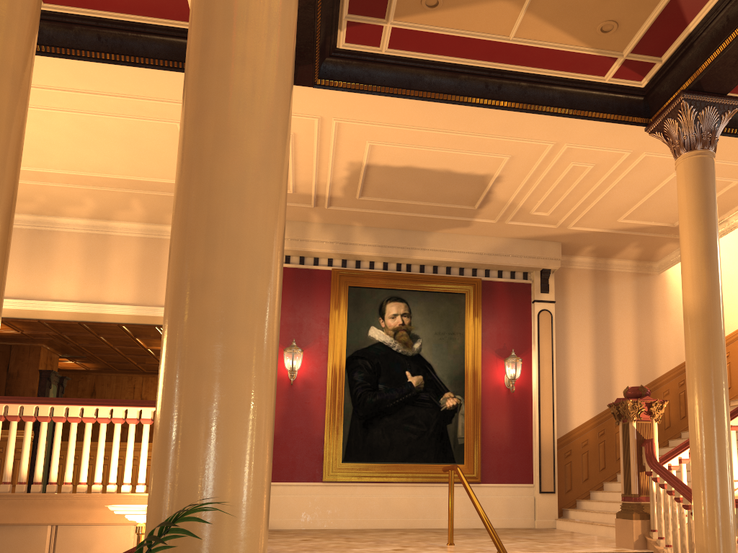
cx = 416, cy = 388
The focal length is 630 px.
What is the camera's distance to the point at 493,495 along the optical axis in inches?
401

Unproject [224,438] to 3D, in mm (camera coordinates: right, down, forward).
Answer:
(-546, 142, 1771)

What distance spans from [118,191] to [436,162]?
4535mm

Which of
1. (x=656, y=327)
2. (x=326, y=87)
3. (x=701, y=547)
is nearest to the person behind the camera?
(x=701, y=547)

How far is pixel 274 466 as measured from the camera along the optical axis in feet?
31.7

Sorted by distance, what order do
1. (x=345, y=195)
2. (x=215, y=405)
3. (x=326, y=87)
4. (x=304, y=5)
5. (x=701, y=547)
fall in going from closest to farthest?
(x=215, y=405), (x=304, y=5), (x=701, y=547), (x=326, y=87), (x=345, y=195)

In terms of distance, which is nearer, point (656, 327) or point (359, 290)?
point (359, 290)

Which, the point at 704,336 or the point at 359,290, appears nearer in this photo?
the point at 704,336

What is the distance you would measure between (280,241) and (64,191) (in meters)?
8.68

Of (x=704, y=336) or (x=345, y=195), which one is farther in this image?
(x=345, y=195)

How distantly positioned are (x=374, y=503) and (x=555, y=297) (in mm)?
4829

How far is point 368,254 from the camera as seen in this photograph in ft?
33.0

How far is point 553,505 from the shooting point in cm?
1026

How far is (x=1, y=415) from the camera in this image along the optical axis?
580 centimetres

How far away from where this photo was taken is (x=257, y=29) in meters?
1.98

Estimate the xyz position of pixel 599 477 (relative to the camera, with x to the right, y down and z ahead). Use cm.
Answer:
(316, 155, 1082)

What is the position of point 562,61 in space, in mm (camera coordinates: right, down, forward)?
(1335, -3126, 5994)

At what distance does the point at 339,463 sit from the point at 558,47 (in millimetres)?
6405

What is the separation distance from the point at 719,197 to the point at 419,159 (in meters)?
4.44

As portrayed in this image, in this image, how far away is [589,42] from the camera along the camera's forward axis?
573 cm

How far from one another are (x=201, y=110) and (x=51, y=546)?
5.20m

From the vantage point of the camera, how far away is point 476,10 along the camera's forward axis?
5.36 metres

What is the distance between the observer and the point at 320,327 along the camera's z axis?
10102 mm
